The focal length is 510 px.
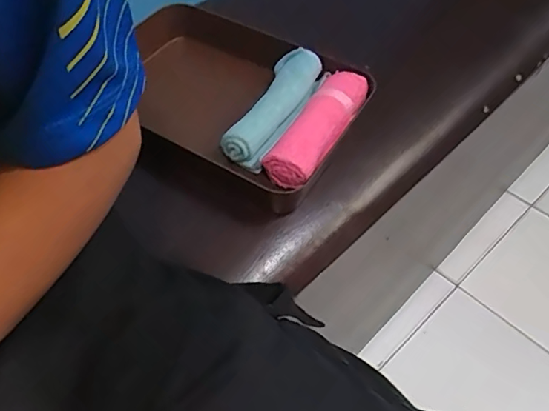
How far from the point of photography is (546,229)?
1.22 m

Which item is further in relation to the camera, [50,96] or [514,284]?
[514,284]

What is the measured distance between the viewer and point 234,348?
302mm

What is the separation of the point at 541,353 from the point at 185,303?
891 millimetres

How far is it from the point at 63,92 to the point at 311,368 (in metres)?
0.21

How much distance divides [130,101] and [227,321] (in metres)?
0.14

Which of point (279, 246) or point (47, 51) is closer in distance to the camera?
point (47, 51)

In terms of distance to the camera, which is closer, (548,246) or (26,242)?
(26,242)

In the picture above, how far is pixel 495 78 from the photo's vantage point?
706 mm

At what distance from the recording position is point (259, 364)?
30.1cm

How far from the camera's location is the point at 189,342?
0.30 metres

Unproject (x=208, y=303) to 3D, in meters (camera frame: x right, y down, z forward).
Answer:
(-0.042, 0.062, 0.322)

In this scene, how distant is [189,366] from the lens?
0.954 feet

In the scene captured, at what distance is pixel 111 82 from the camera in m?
0.28

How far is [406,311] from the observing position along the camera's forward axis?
3.742 ft

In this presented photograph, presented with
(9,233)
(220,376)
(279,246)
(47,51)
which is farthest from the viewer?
(279,246)

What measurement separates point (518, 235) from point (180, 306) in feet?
3.97

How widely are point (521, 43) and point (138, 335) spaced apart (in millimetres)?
768

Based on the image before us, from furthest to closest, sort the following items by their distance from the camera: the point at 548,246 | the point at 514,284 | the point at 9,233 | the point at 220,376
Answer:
1. the point at 514,284
2. the point at 548,246
3. the point at 220,376
4. the point at 9,233

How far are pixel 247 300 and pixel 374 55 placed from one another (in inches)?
31.39

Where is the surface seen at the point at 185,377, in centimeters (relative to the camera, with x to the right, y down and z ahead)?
(-5.0, 9.7, 28.6)

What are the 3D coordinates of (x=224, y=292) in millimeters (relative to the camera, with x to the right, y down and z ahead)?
(-34, 58, 340)

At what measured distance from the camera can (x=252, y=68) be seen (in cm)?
57.2
